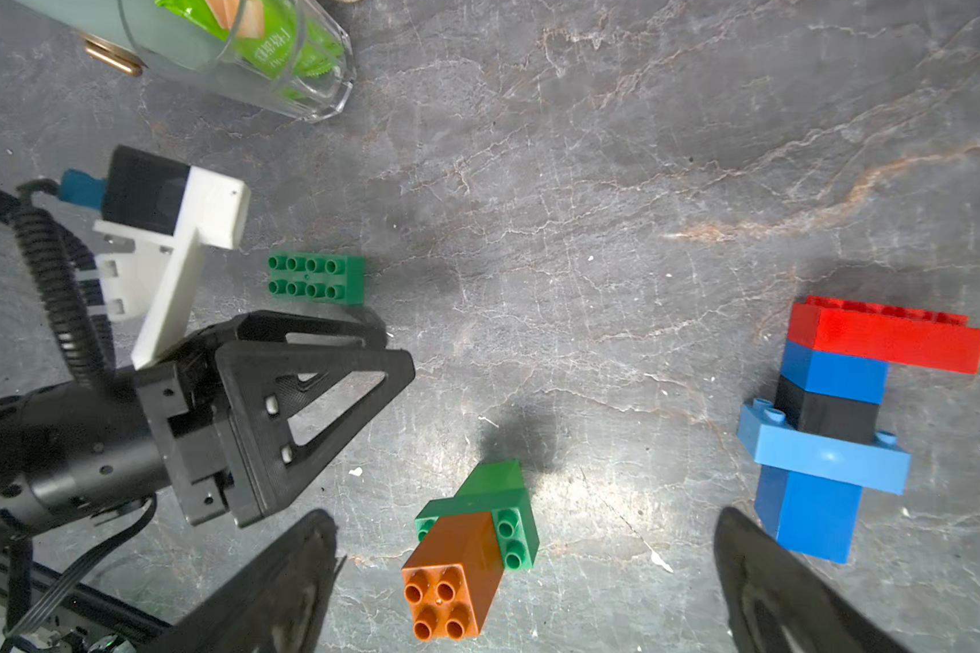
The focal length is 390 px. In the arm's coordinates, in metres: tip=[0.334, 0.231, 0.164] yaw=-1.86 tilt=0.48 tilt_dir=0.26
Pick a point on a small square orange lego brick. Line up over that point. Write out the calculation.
Small square orange lego brick: at (453, 570)
Spot straight below the gripper: (590, 378)
Offset right in the picture ≈ -0.049 m
Offset up in the picture ≈ -0.062 m
Picture right, in the arm's axes = (cos(yaw), sin(yaw)) = (cos(-1.86), sin(-1.86)) = (-0.285, -0.958)
Picture up, in the arm's axes = (-sin(yaw), cos(yaw)) = (0.958, -0.285)
Move = offset right × picture right + offset up × picture up = -0.049 × (-0.285, -0.958) + (-0.062) × (0.958, -0.285) = (-0.045, 0.065) m
New position = tip + move = (0.334, 0.231) + (-0.045, 0.065) = (0.289, 0.296) m
Length of the move = √((-0.045)² + 0.065²) = 0.079 m
Already lined up (within 0.02 m)? 0.079 ≥ 0.02, so no
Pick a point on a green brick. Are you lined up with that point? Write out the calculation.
Green brick: at (324, 278)
Spot straight below the gripper: (590, 378)
Offset right in the picture ≈ -0.181 m
Offset up in the picture ≈ 0.058 m
Picture right, in the arm's axes = (cos(yaw), sin(yaw)) = (cos(-1.86), sin(-1.86)) = (-0.285, -0.958)
Picture up, in the arm's axes = (-sin(yaw), cos(yaw)) = (0.958, -0.285)
Move = offset right × picture right + offset up × picture up = -0.181 × (-0.285, -0.958) + 0.058 × (0.958, -0.285) = (0.107, 0.157) m
New position = tip + move = (0.334, 0.231) + (0.107, 0.157) = (0.441, 0.388) m
Length of the move = √(0.107² + 0.157²) = 0.190 m
Lined up (within 0.02 m)? 0.190 ≥ 0.02, so no
